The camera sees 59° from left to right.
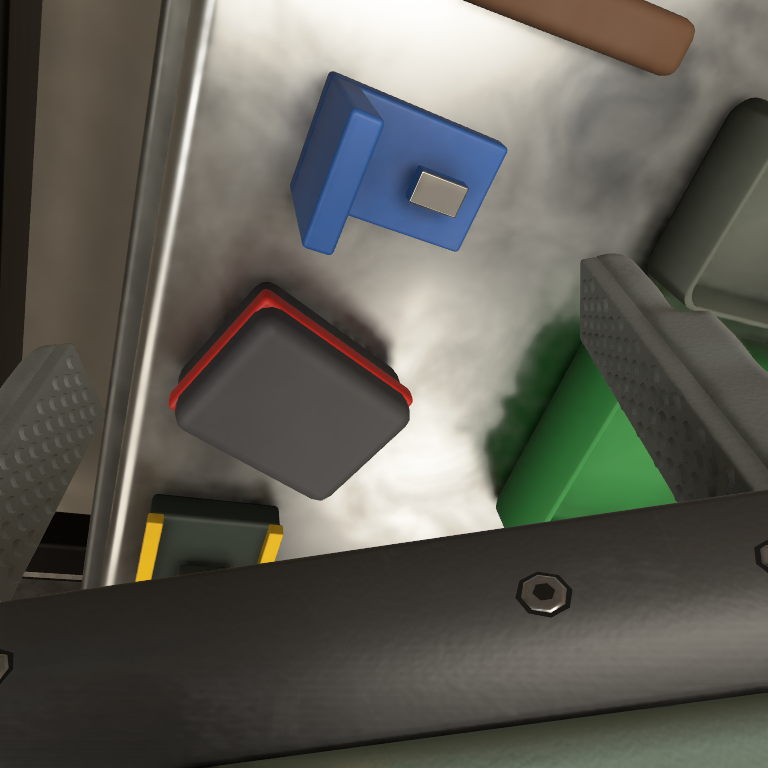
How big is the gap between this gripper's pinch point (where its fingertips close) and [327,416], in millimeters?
156

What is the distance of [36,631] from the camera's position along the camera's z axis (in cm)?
6.4

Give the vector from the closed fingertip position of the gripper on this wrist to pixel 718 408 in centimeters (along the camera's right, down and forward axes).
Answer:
(5.9, 1.3, -5.6)

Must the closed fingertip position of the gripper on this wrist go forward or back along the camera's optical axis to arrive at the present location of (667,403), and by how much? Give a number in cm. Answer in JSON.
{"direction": "back", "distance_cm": 4.6}

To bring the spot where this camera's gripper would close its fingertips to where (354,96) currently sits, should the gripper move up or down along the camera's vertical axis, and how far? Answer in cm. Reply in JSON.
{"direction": "up", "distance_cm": 8.9}

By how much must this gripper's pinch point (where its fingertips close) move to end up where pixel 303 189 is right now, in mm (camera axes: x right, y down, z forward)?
(-19, -64, 105)

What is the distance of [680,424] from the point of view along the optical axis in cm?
10.1

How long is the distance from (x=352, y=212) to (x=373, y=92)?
0.158 ft

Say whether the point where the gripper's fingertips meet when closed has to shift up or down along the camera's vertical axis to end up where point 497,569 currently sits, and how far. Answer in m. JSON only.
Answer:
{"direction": "down", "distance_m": 0.027}

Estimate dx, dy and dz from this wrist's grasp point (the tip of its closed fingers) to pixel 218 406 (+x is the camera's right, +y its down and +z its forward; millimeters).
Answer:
(-59, 20, 139)

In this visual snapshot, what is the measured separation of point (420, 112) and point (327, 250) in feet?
0.251

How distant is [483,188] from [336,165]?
91 mm

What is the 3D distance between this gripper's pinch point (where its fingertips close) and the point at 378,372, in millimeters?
168

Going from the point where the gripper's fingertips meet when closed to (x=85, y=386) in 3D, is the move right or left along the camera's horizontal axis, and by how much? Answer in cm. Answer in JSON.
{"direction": "left", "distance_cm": 5.5}

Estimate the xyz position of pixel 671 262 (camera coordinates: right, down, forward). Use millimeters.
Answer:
(136, -58, 321)

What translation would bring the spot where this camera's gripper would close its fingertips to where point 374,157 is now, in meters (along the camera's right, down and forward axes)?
(0.008, -0.082, 0.124)

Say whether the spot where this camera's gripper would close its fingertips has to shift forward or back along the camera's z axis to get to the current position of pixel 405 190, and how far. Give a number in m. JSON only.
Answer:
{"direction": "forward", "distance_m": 0.134}

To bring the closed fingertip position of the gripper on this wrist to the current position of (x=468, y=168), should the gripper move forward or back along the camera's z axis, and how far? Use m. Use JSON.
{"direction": "forward", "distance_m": 0.134}

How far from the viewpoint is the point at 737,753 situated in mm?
45

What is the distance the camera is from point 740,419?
0.302 ft
